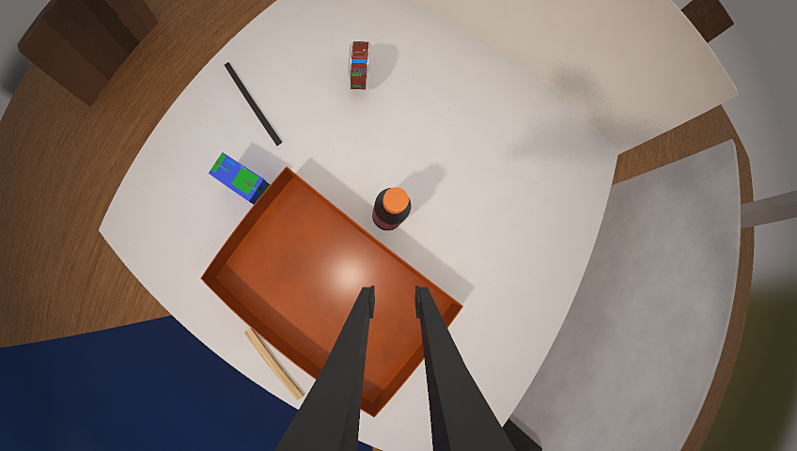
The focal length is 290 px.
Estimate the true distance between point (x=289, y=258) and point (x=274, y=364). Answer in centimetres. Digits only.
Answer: 16.9
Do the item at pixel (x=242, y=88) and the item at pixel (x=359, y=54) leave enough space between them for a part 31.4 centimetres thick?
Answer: no
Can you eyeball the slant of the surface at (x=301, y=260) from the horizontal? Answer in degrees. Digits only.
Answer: 0
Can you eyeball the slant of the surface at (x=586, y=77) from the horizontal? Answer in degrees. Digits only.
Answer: 90
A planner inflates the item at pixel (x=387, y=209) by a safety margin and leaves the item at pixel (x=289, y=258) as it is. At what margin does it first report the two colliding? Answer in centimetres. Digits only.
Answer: 2.0
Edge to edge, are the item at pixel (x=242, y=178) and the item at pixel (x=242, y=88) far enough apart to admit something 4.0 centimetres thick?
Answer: yes
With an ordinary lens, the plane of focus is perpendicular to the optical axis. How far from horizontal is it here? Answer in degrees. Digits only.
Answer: 11
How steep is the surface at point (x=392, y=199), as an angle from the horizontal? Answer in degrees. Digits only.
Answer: 0
